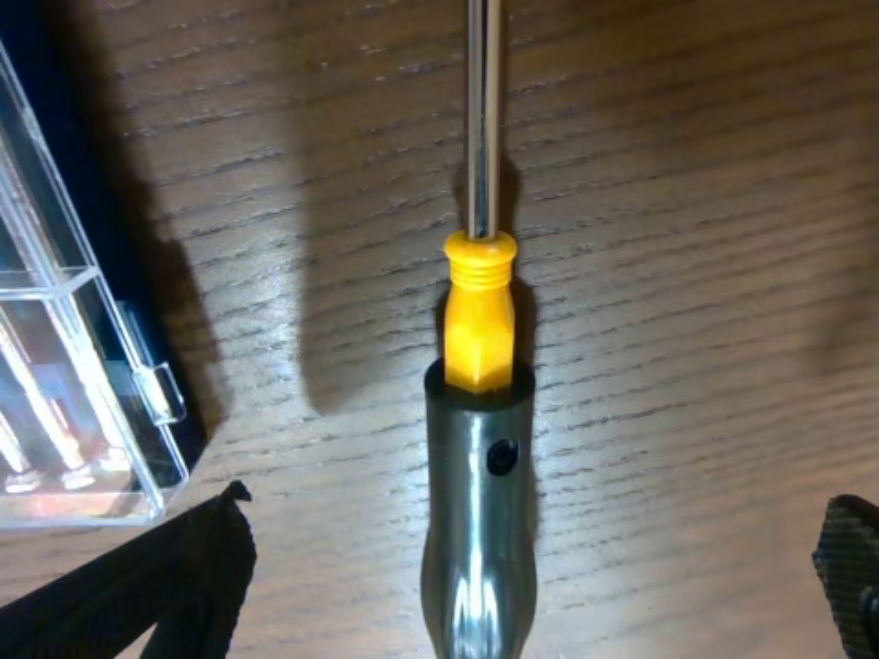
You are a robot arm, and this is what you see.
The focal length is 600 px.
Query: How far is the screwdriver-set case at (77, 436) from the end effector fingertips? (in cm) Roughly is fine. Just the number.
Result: 8
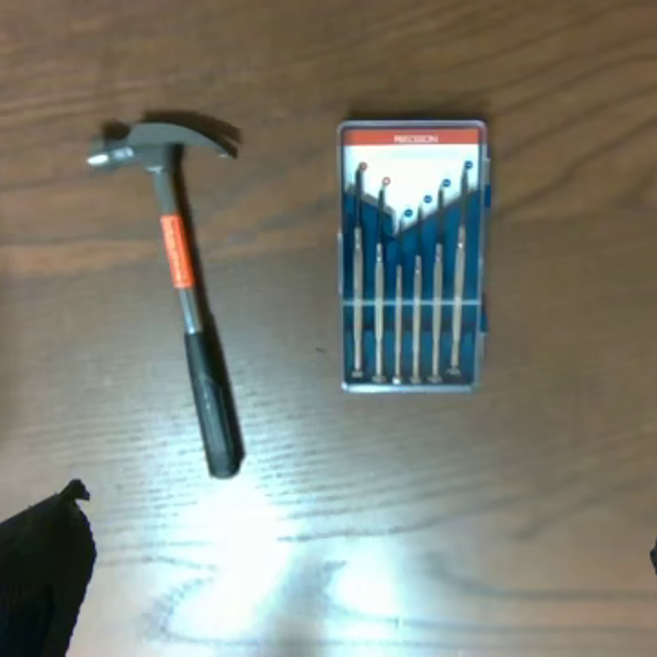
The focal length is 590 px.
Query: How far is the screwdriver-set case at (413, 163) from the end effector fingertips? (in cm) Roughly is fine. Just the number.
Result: 22
